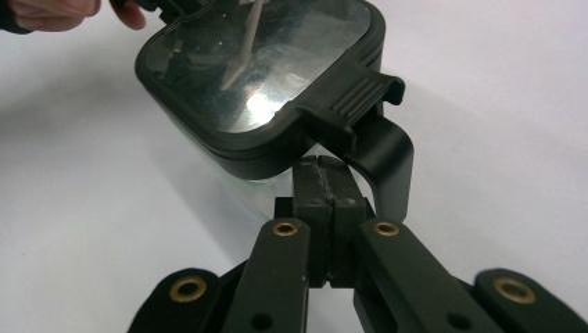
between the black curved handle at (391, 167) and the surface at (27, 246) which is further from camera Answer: surface at (27, 246)
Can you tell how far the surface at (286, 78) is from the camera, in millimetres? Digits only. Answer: 93
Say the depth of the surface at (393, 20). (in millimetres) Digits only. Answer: 226
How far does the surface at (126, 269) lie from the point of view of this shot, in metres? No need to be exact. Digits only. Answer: 0.17
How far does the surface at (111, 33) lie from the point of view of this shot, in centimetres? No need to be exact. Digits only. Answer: 29
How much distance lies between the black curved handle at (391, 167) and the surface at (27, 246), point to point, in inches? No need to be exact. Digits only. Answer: 9
